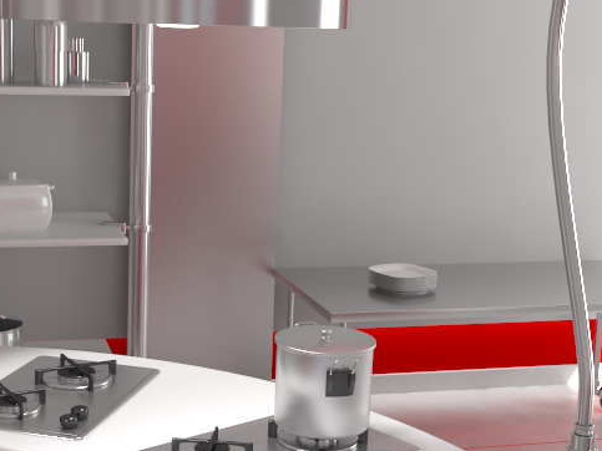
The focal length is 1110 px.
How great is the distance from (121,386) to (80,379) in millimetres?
90

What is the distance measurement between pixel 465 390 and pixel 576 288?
4.36 metres

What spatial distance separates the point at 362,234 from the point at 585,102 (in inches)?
44.9

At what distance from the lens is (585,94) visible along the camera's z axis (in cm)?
484

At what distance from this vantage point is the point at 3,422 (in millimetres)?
2097

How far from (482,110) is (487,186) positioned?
33 centimetres

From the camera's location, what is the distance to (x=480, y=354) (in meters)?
5.27

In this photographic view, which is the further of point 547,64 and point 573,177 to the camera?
point 573,177

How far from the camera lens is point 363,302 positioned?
13.2 feet

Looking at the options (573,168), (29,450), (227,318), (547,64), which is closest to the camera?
(547,64)

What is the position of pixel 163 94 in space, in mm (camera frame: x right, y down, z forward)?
(-527, -505, 4214)

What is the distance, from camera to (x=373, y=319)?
12.7ft

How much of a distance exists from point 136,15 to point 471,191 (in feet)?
10.5

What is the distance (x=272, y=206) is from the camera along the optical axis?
4428 millimetres

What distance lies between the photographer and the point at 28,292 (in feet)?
14.0

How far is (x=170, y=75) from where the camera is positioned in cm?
421

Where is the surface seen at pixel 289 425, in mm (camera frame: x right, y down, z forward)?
(-21, 365, 2024)

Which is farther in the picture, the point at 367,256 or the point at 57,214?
the point at 367,256

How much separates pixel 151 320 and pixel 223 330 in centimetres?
30

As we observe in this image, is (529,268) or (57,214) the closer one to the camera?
(57,214)

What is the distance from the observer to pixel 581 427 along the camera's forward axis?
965 millimetres

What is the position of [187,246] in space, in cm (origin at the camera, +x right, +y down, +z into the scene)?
(-45, 8, 435)

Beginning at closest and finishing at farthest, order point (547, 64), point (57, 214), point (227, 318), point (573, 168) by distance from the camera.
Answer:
point (547, 64) → point (57, 214) → point (227, 318) → point (573, 168)
